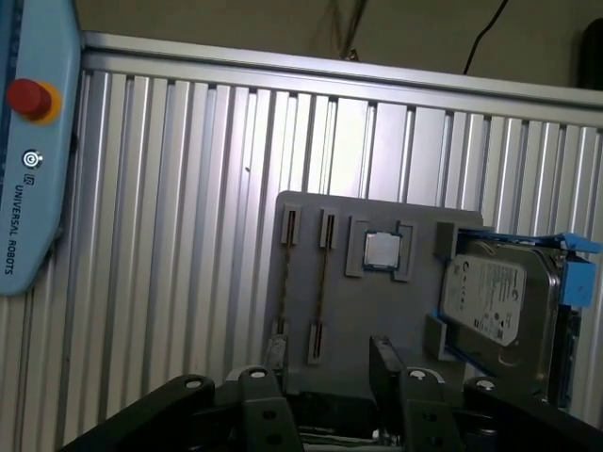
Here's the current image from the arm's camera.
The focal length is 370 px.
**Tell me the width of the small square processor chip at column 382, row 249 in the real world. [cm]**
3.3

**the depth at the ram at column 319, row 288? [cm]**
36.5

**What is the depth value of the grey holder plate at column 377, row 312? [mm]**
368

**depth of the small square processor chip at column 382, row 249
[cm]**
35.4

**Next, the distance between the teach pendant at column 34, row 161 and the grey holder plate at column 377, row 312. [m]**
0.341

